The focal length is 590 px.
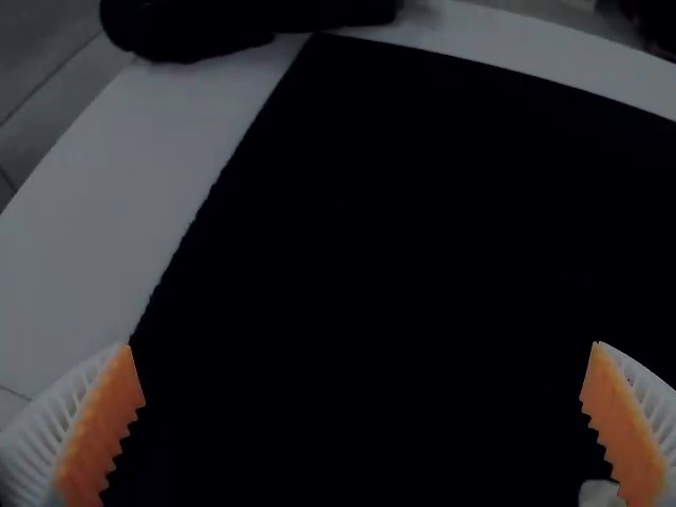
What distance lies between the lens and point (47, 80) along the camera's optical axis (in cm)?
201.7

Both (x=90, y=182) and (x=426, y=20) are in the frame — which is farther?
(x=426, y=20)

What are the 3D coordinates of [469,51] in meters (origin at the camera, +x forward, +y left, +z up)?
(0.709, -0.132, 0.279)

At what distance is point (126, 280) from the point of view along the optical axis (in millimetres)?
401

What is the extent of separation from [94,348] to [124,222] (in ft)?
0.410

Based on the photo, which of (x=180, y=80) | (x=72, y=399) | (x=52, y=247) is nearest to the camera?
(x=72, y=399)

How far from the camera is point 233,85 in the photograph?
23.72 inches

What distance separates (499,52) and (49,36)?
2566mm

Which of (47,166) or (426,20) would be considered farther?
(426,20)

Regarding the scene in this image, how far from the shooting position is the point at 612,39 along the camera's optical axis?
2674 millimetres

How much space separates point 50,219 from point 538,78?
1.861 feet

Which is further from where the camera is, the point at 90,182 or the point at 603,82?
the point at 603,82

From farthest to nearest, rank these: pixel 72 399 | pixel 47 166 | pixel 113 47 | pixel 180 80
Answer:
1. pixel 113 47
2. pixel 180 80
3. pixel 47 166
4. pixel 72 399

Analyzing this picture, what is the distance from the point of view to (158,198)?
1.527ft

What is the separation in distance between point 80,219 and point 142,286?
0.347 feet

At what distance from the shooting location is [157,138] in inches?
20.61

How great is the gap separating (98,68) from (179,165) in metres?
2.007

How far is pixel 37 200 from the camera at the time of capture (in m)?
0.452

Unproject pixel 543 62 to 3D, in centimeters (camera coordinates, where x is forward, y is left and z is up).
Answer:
(71.7, -23.7, 27.3)

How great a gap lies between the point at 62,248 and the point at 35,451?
38.8 cm

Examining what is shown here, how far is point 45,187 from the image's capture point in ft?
1.524

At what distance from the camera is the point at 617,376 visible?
110 mm

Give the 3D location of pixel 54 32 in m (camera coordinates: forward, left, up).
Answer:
(2.345, 1.627, 1.200)
